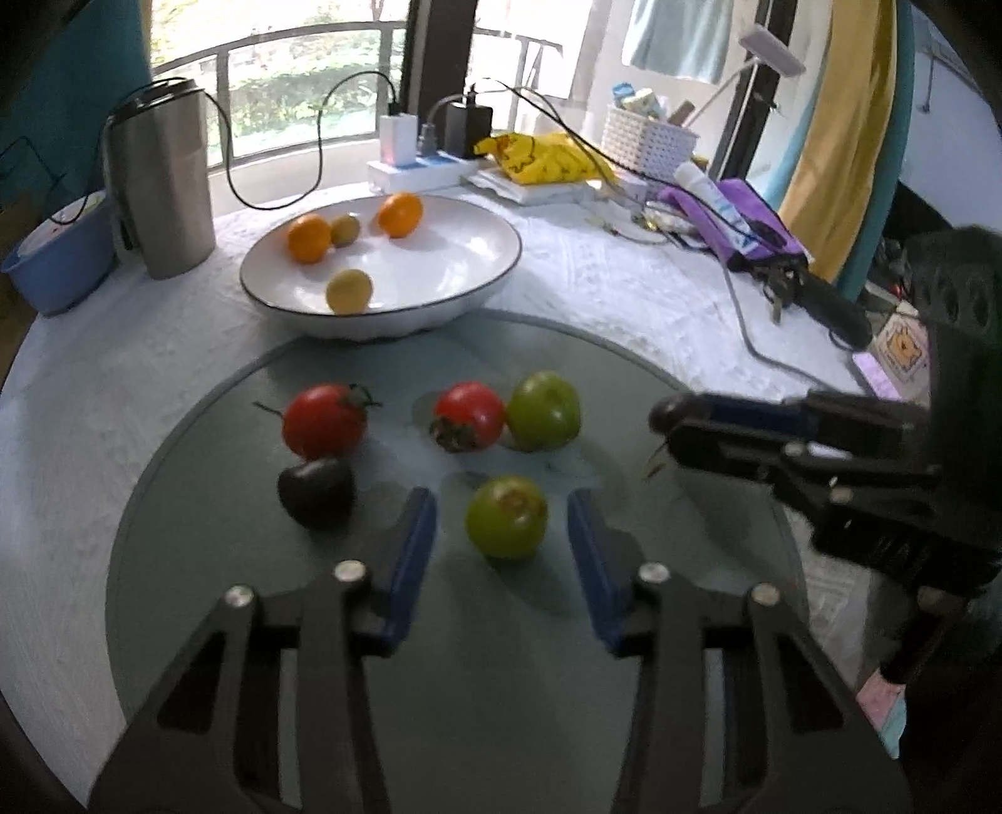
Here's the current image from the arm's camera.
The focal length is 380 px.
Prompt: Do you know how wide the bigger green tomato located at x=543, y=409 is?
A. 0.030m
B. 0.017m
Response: A. 0.030m

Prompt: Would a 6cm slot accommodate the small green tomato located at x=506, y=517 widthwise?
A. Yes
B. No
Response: A. Yes

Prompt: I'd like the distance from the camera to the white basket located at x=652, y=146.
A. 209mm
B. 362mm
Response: B. 362mm

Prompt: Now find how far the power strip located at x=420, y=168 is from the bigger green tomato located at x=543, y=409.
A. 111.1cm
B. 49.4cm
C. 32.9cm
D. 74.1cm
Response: C. 32.9cm

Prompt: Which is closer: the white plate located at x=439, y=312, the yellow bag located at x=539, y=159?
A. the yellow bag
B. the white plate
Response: B. the white plate

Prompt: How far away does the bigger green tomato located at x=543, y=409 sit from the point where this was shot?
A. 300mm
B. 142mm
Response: B. 142mm

